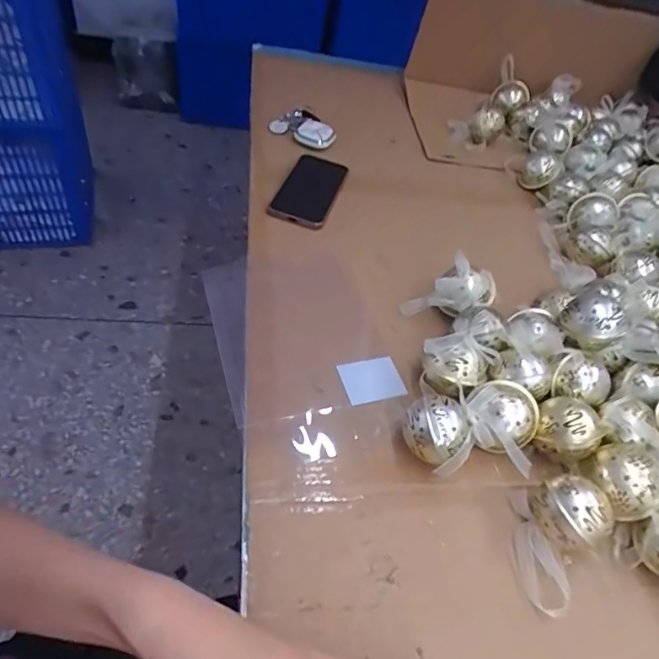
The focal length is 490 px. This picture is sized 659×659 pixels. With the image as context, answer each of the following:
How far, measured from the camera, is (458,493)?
0.398 meters

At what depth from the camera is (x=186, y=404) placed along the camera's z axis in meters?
1.317

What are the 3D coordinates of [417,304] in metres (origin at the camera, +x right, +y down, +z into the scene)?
(0.094, -0.026, 0.519)

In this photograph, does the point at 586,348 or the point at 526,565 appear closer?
the point at 526,565

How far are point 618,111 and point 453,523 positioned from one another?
86.5cm

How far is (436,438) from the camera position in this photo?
389 millimetres

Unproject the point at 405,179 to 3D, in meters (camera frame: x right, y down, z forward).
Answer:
(0.112, -0.218, 0.717)

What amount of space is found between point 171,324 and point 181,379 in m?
0.210

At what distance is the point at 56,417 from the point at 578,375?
1.218m

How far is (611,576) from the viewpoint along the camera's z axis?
37.0cm

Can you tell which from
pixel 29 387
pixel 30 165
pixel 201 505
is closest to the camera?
pixel 201 505

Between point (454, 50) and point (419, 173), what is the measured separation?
0.339 m

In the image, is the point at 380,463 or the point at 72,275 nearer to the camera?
the point at 380,463

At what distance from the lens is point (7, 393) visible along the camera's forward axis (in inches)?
48.72

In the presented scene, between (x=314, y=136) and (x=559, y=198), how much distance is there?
0.367 metres

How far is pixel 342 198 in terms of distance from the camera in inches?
25.38

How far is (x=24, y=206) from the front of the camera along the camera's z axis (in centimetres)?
147.5

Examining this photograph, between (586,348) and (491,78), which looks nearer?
(586,348)

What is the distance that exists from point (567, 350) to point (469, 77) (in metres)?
0.719

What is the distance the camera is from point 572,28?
92.7 cm

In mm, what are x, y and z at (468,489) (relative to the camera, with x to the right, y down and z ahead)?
(115, 132, 402)

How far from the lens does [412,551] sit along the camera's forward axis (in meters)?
0.360

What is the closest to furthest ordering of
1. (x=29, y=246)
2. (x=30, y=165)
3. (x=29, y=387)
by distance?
(x=29, y=387) < (x=30, y=165) < (x=29, y=246)
